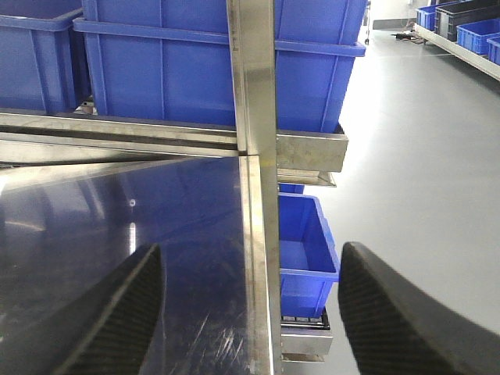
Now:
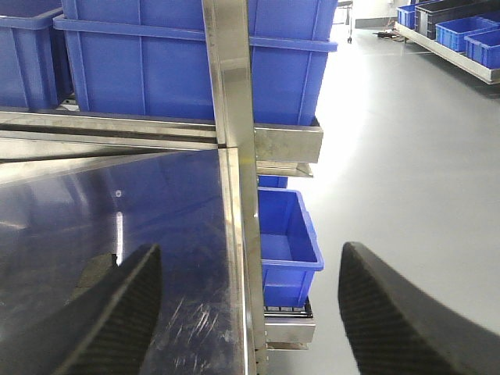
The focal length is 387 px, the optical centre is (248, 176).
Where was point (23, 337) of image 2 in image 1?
on the gripper
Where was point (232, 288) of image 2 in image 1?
[256, 312]
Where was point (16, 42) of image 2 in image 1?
[35, 44]
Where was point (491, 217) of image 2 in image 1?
out of view
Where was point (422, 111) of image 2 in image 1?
[442, 115]
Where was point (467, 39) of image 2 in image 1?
[490, 41]
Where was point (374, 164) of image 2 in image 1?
[392, 169]
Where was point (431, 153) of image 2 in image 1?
[452, 159]
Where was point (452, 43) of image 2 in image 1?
[474, 45]
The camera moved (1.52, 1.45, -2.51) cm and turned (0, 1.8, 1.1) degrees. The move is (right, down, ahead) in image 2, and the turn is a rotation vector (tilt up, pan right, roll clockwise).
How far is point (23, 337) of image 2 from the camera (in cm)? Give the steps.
In image 1: it moves with the camera, so can't triangulate
Depth ≈ 6.9 cm
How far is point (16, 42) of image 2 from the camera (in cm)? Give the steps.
In image 1: (35, 44)
Lens distortion: small
Corrected for the turn = (35, 44) rotated by (0, -1.8, -1.1) degrees = (16, 46)
Parallax in y = 46 − 42 = 4 px, too small to triangulate
Depth ≈ 63.7 cm
